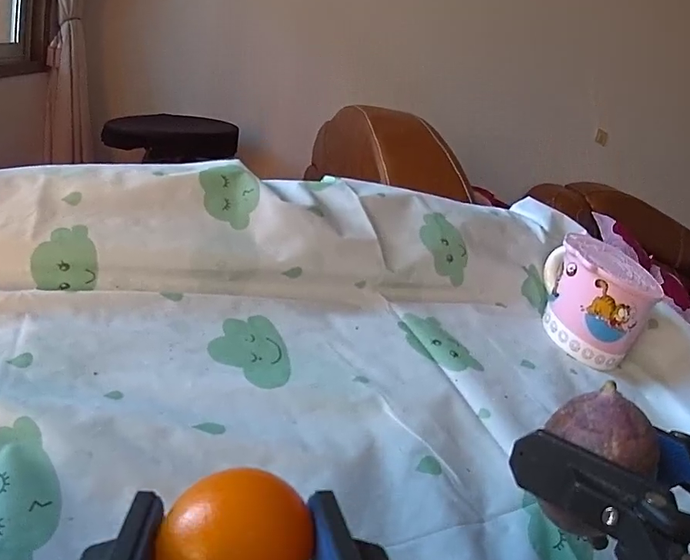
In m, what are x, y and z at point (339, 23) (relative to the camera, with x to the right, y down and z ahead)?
(0.049, -1.300, 2.127)

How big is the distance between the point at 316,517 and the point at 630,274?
1.181 ft

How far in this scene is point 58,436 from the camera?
15.6 cm

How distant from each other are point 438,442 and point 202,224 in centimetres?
20.2

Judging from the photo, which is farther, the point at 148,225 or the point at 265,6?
the point at 265,6

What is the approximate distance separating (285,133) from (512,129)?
4.059ft

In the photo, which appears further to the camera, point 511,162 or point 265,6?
point 511,162

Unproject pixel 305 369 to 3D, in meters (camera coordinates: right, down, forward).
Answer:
(-0.021, 0.047, 0.245)

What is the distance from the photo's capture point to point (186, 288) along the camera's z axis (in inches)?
11.19

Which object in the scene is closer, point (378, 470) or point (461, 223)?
point (378, 470)

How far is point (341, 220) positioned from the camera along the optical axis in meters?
0.351

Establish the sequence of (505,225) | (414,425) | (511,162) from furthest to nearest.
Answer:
1. (511,162)
2. (505,225)
3. (414,425)

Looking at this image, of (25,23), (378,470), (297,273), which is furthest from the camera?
(25,23)

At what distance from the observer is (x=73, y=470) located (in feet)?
0.475

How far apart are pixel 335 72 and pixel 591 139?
152.5 cm

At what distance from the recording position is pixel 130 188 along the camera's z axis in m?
0.295

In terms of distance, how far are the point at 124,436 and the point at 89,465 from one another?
21 millimetres

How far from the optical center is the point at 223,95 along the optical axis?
7.277ft

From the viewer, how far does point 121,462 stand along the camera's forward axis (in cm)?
15.6

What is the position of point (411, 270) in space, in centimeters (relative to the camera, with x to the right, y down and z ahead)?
(5.2, -0.9, 36.1)

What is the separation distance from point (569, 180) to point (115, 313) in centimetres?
283.9

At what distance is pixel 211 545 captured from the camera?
82 millimetres

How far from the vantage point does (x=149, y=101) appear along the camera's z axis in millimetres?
2171
